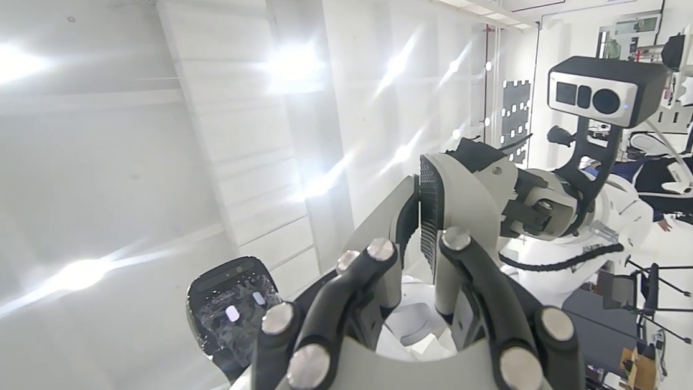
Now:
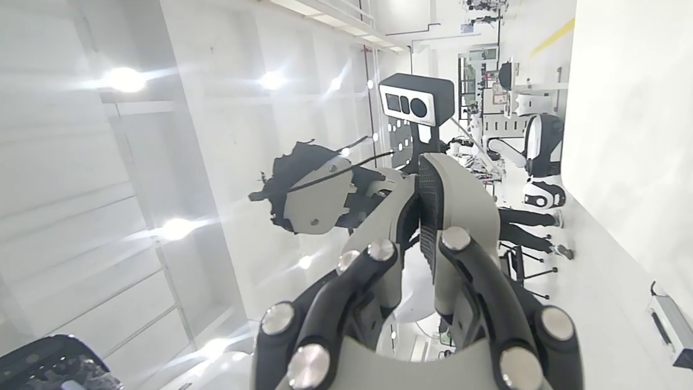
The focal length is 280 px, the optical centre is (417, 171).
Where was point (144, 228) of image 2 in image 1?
[299, 182]
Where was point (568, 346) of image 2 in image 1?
on the gripper
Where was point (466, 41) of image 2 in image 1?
[613, 10]
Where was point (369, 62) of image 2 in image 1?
[490, 42]
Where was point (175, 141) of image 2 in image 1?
[323, 115]
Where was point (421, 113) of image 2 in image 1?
[609, 109]
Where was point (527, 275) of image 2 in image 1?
[662, 305]
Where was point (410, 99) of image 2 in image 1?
[594, 90]
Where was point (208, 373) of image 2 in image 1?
hidden
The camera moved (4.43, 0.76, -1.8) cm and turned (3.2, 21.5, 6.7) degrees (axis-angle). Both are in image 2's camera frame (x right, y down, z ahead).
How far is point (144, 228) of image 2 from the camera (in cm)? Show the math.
In image 1: (299, 182)
Lens distortion: small
Corrected for the turn = (299, 182) rotated by (-3.2, -21.5, -6.7) degrees = (146, 229)
Disparity in x = 146 - 144 = 2 px, too small to triangulate
Estimated depth ~ 357.6 cm
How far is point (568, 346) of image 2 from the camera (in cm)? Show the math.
In image 1: it moves with the camera, so can't triangulate
Estimated depth ~ 6.7 cm
